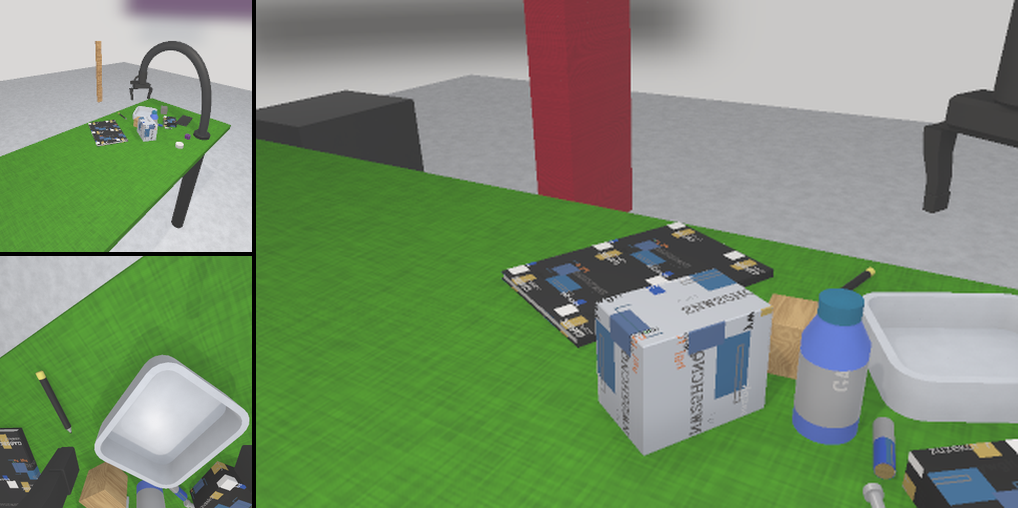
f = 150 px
How much more depth does the bolt at 188,504 have than the cube at 105,488? (Unit: cm) Leave out the unit. -> 6.0
I want to know how far the tray at 168,424 is from the camera. (Unit: cm) Leave out the unit. -> 21.3
Of the two, the battery at 179,493 and the spot at pixel 92,389, which one is farther back? -> battery at 179,493
How far does the box at 222,489 lie from the point of view of this shot? (Unit: cm) Leave out the unit. -> 21.7
Seen from the camera, which is farther off, the spot at pixel 165,285 or the pen at 54,400? -> pen at 54,400
